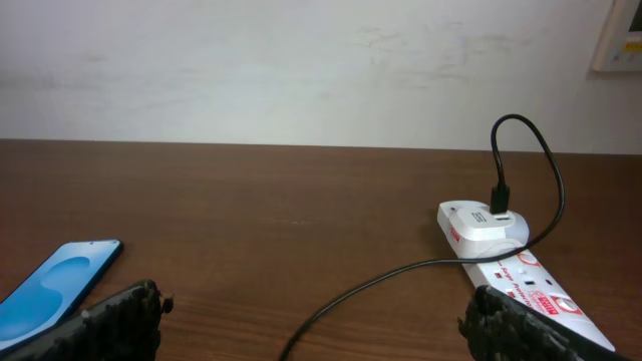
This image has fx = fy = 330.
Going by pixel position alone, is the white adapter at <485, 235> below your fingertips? No.
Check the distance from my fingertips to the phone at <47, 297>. The phone at <47, 297> is 35cm away.
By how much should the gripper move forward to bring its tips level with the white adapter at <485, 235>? 19cm from the fingertips.
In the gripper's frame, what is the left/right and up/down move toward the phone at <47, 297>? Aligning the claw with the phone at <47, 297> in the end effector's frame takes 27cm left and 17cm down.
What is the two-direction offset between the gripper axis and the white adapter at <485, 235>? The alignment correction needed for the white adapter at <485, 235> in the gripper's own frame is 16cm right and 11cm down.
